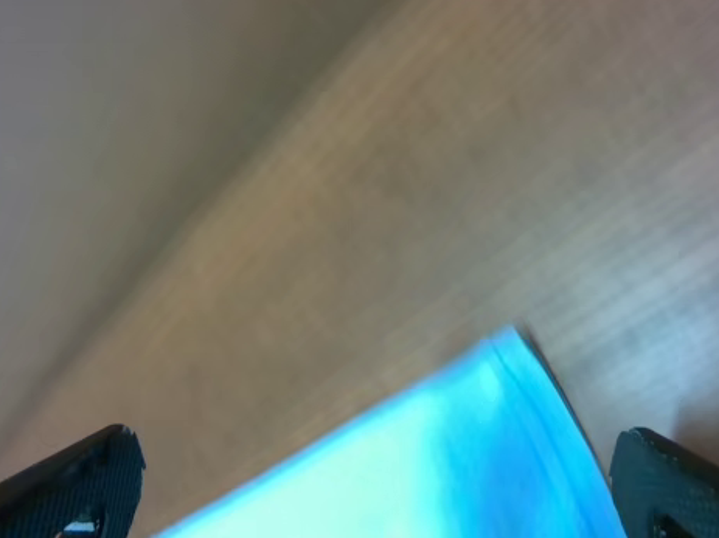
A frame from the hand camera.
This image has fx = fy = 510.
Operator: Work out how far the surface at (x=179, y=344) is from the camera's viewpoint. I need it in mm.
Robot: 261 mm
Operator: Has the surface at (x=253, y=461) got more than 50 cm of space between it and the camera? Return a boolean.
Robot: false
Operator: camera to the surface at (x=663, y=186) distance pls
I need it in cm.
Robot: 14.2 cm
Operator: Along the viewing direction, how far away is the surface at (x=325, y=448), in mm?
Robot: 197 mm
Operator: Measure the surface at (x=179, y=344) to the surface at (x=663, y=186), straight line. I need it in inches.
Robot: 8.9 in
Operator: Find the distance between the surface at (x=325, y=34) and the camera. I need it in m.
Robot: 0.235 m
